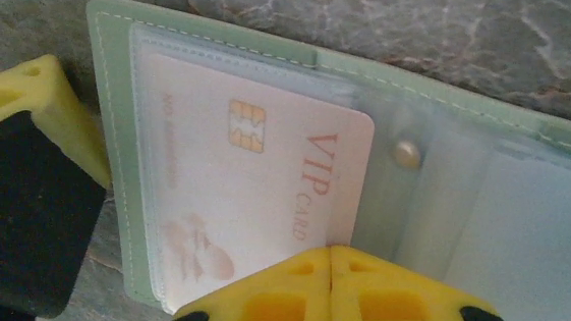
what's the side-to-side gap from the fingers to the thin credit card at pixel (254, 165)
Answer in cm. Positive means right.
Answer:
-1.9
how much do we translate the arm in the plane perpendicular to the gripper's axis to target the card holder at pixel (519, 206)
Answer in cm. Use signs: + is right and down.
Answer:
(3.6, -2.3)
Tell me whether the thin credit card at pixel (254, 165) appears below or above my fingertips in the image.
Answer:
above
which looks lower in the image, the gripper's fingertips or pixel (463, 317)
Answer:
pixel (463, 317)
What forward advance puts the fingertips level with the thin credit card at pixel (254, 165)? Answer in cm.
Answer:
1.3
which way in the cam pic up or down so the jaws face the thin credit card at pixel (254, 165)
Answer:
up
